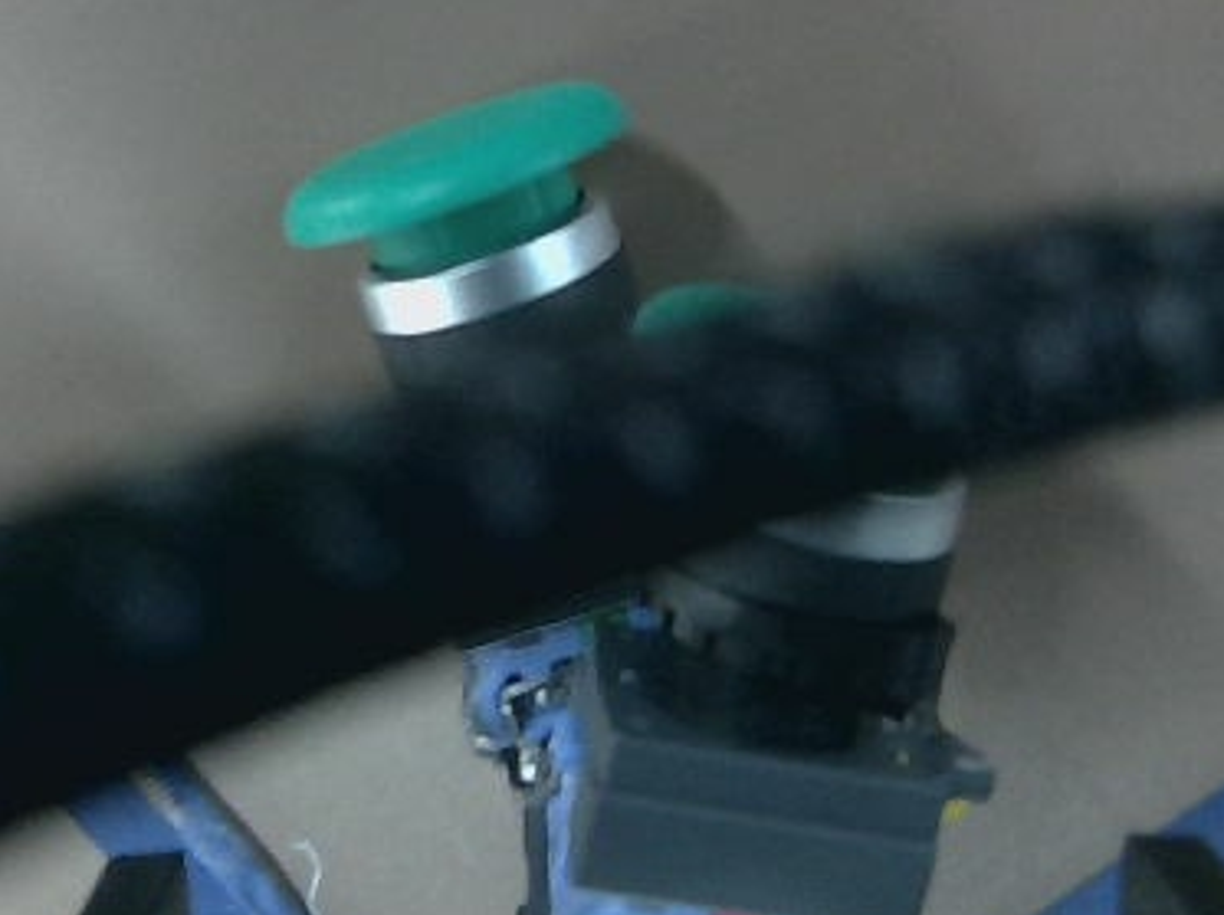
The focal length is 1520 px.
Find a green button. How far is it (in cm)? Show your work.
Position in the image: (474, 182)
Opposite edges: (297, 245), (622, 129)
Span in the image = sqrt((622 - 297)**2 + (245 - 129)**2) = 345 px
Actual span ~ 3.7 cm
Distance from the camera = focal length * actual span / span in the image = 1520 * 3.7 / 345 = 16.3 cm
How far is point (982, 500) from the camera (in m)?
0.191
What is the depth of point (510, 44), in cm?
18.1
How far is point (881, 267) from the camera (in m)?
0.185
